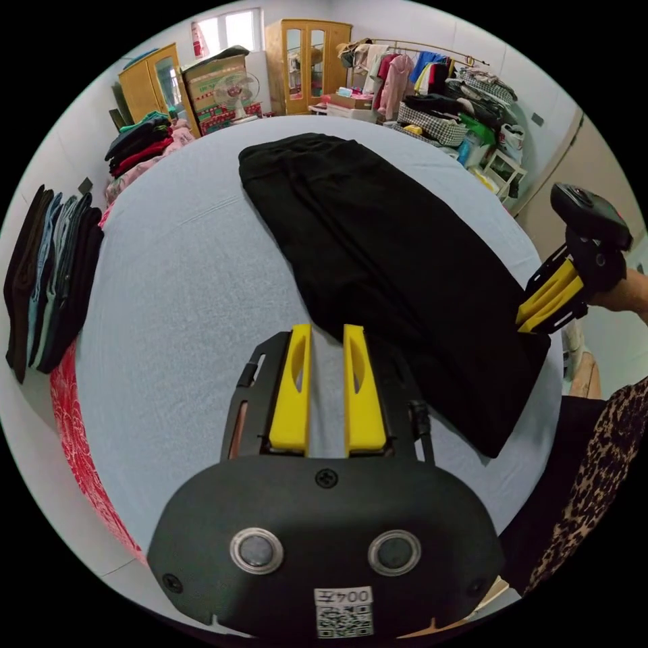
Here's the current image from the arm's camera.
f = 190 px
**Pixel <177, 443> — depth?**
I'd say 0.148 meters.

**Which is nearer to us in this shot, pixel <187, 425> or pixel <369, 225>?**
Looks like pixel <187, 425>.

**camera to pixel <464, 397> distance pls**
I'd estimate 0.160 meters.

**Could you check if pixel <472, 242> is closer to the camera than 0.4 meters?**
yep

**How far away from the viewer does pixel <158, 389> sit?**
Maybe 0.162 meters.

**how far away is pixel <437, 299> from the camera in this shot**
Approximately 0.182 meters.

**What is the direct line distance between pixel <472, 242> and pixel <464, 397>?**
Roughly 0.212 meters.

